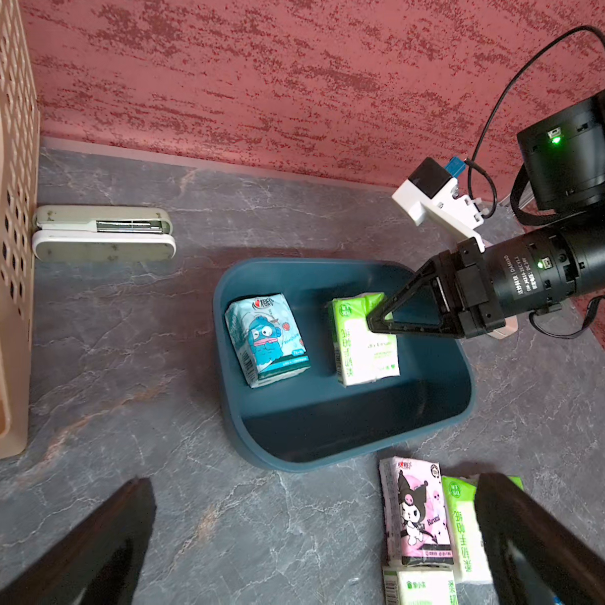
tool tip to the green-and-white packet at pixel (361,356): 21.8 cm
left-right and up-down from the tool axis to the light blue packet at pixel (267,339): 4.1 cm to the left, 7.2 cm down
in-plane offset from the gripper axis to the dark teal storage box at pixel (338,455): 1.6 cm to the right, 10.7 cm down
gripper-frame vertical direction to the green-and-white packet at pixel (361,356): down
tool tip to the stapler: 28.3 cm
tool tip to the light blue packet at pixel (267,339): 20.2 cm
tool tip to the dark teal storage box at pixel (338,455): 14.9 cm
